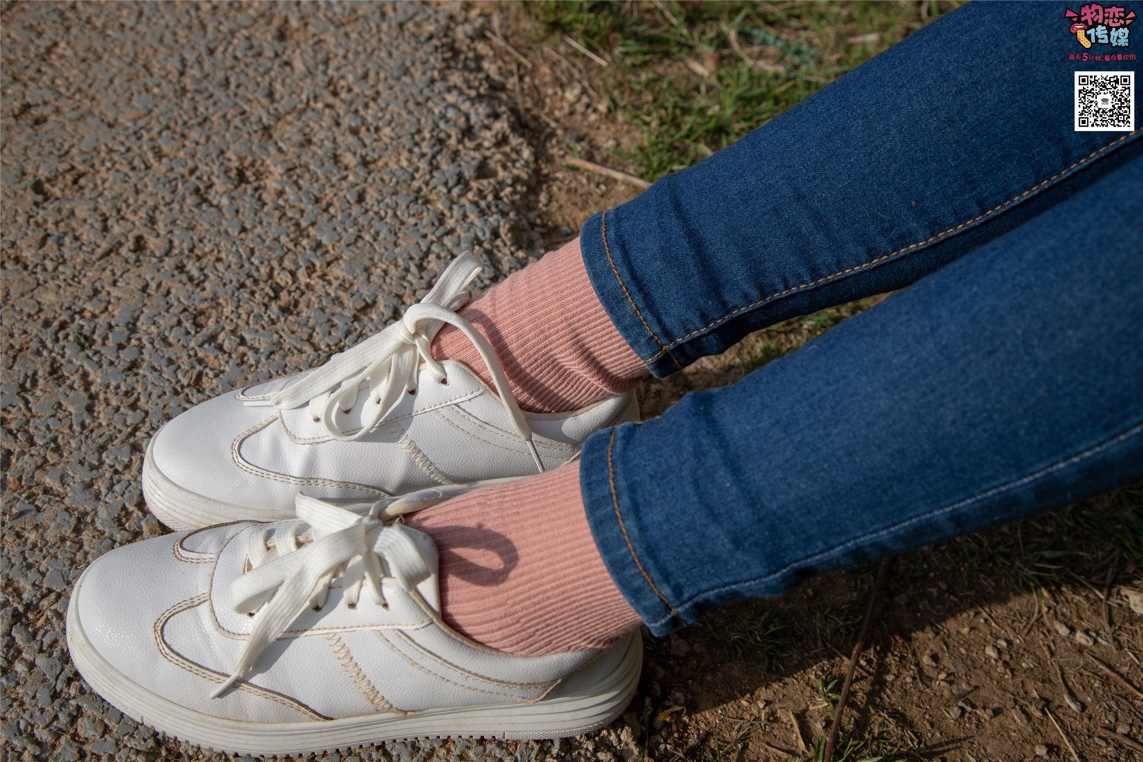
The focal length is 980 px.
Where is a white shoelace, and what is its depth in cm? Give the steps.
Position in the image: (398, 364)
Opposite edges: (249, 402), (478, 332)
Apparent span = sqrt((478 - 249)**2 + (402 - 332)**2) = 239 px
True span ~ 11.5 cm
Distance = focal length * true span / apparent span = 980 * 11.5 / 239 = 47.2 cm
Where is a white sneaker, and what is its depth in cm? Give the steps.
Position in the image: (362, 431)
Opposite edges: (143, 472), (630, 393)
Apparent span = sqrt((630 - 143)**2 + (472 - 393)**2) = 493 px
True span ~ 23.9 cm
Distance = focal length * true span / apparent span = 980 * 23.9 / 493 = 47.5 cm
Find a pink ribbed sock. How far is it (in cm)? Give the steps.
Position in the image: (526, 568)
Opposite edges: (446, 501), (615, 639)
Apparent span = sqrt((615 - 446)**2 + (639 - 501)**2) = 218 px
True span ~ 8.9 cm
Distance = focal length * true span / apparent span = 980 * 8.9 / 218 = 40.0 cm
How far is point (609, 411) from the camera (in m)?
0.49
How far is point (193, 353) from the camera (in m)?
0.58
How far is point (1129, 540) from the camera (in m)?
0.55
